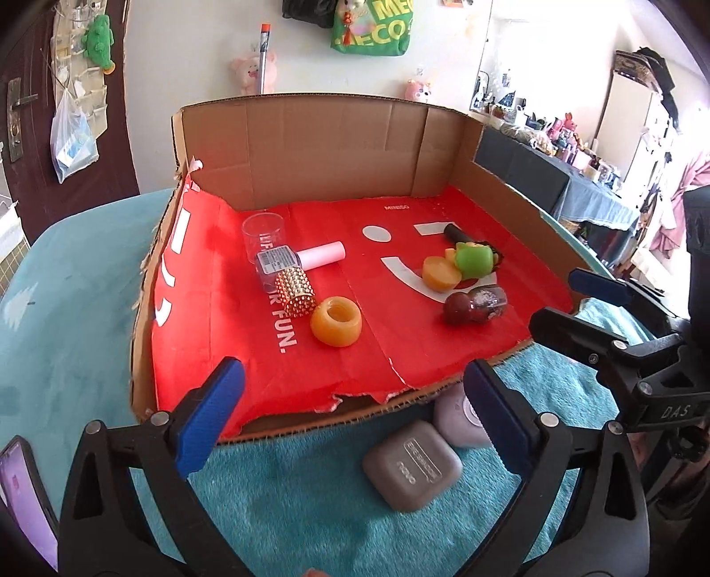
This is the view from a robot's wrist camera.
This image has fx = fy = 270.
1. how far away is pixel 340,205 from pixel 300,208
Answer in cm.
5.1cm
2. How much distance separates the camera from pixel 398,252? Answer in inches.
11.0in
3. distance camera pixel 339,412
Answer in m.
0.128m
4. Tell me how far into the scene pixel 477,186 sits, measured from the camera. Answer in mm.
326mm
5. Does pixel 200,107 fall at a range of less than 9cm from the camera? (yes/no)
No
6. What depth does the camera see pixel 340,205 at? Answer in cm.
32.8cm
